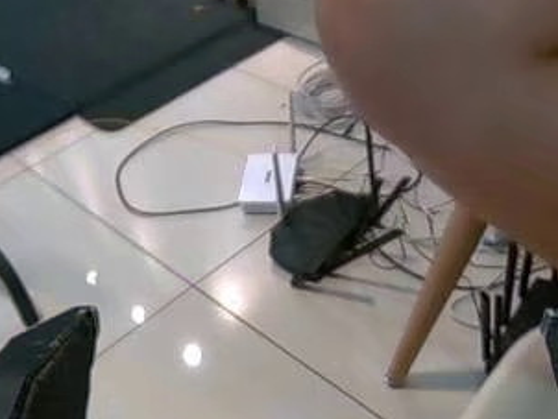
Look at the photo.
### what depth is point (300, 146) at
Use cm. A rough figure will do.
About 146 centimetres.

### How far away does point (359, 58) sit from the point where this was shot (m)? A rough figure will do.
About 0.36 metres.

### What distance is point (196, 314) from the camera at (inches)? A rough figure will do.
About 45 inches.

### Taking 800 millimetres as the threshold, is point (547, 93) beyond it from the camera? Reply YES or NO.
NO.

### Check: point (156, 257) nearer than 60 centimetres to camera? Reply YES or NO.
NO.

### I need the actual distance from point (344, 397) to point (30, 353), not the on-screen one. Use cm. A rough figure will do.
About 95 centimetres.

